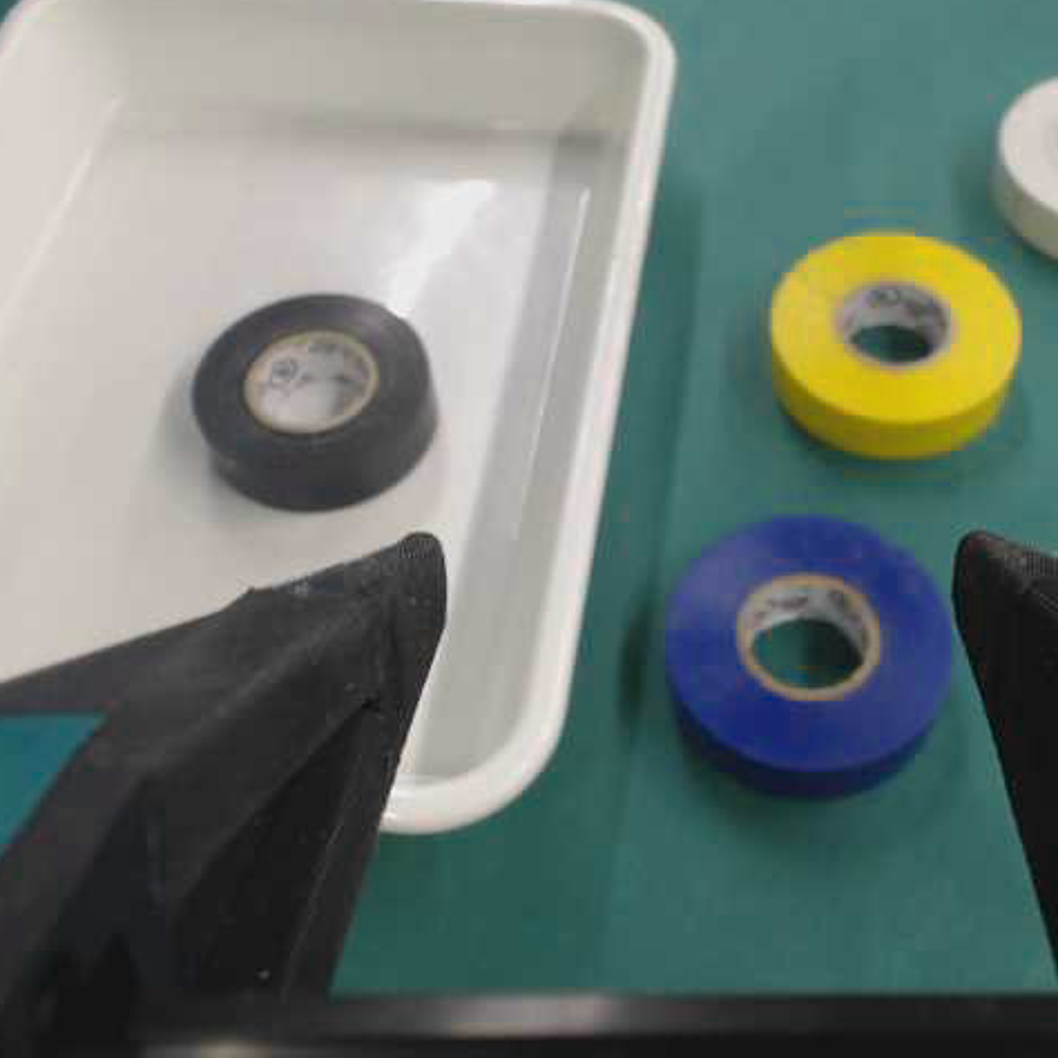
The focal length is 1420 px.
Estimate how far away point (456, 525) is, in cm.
40.6
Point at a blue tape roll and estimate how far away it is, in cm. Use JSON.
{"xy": [802, 744], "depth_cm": 35.0}
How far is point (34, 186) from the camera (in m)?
0.470
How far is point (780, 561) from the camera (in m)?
0.380
